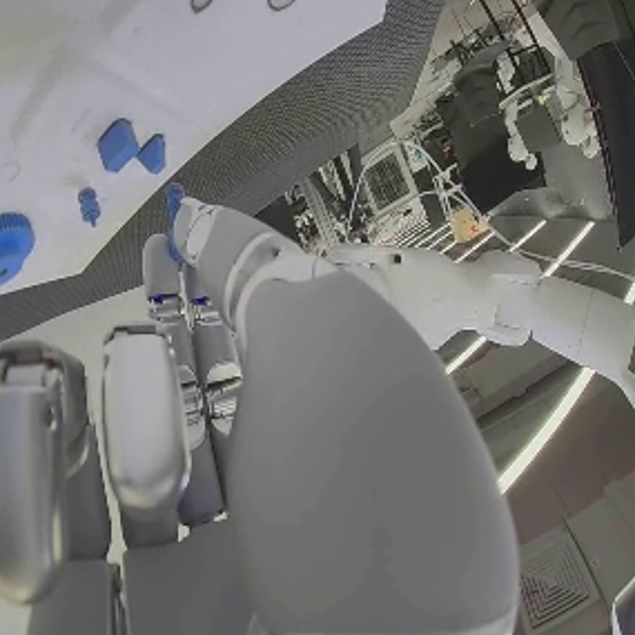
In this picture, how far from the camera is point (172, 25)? Roughly 11.1 cm from the viewpoint.
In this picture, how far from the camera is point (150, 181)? Roughly 23.7 cm from the viewpoint.
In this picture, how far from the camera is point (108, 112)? Roughly 12.8 cm from the viewpoint.
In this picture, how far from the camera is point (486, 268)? Roughly 40.9 cm from the viewpoint.
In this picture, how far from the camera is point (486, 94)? Roughly 155.5 cm from the viewpoint.
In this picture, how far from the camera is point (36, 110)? Roughly 9.1 cm from the viewpoint.
